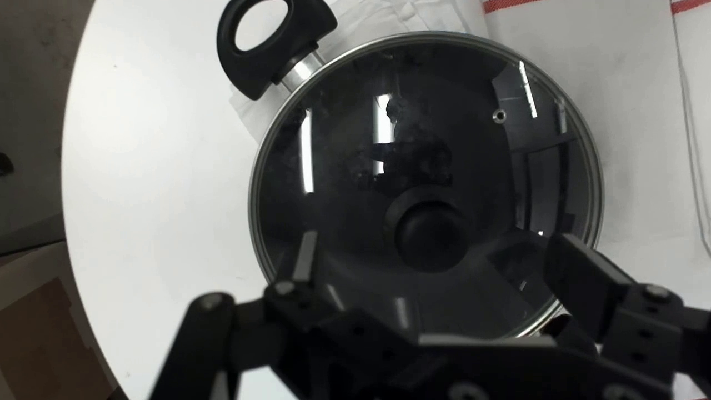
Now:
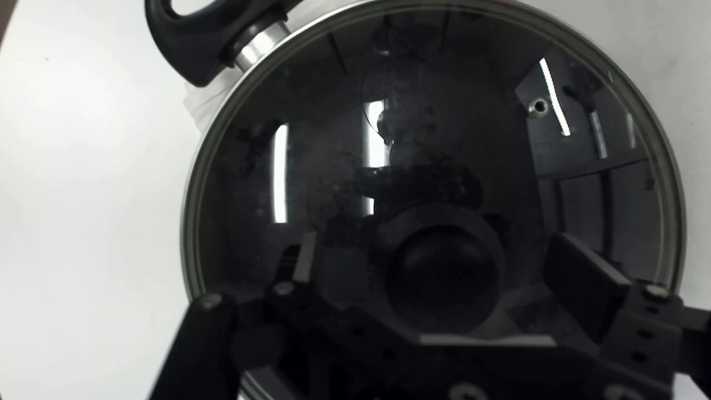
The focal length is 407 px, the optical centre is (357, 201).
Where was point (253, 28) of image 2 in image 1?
[295, 58]
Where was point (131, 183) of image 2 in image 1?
[189, 165]
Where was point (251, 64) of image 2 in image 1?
[295, 86]
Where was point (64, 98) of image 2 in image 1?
[132, 98]
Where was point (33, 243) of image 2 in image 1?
[113, 214]
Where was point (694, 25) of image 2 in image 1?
[638, 29]
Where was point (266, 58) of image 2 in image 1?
[307, 82]
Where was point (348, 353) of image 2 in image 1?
on the gripper
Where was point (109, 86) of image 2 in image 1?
[167, 88]
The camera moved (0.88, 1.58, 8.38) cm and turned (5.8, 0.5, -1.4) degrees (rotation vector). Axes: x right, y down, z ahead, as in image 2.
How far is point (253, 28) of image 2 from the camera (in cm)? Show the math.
In image 1: (295, 58)
Lens distortion: small
With the camera's turn undone = (295, 58) rotated by (-5.8, -0.5, 1.4) degrees = (296, 101)
Parallax in y = 101 − 28 = 73 px
Pixels from centre = 101 − 201 = -100 px
Depth = (focal length × move down − pixels from centre × move ahead) / parallax = (407 × 1.58 − (-100) × 8.38) / 73 = (643.06 − (-838)) / 73 = 1481.06 / 73 = 20.3 cm
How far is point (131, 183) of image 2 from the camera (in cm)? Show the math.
In image 1: (189, 165)
Lens distortion: small
With the camera's turn undone = (189, 165) rotated by (-5.8, -0.5, 1.4) degrees = (186, 202)
Parallax in x = 186 − 131 = 55 px
Pixels from centre = 186 − 357 = -171 px
Depth = (focal length × move right − pixels from centre × move ahead) / parallax = (407 × 0.88 − (-171) × 8.38) / 55 = (358.16 − (-1432.98)) / 55 = 1791.14 / 55 = 32.6 cm
